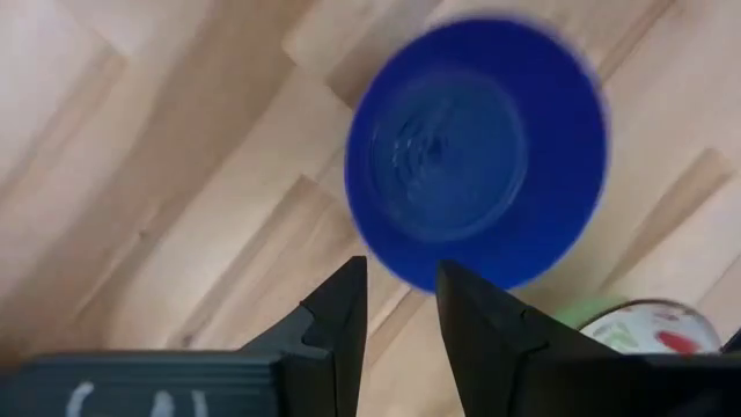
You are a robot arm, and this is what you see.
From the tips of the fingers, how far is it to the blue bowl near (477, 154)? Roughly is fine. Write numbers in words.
One hundred thirteen millimetres

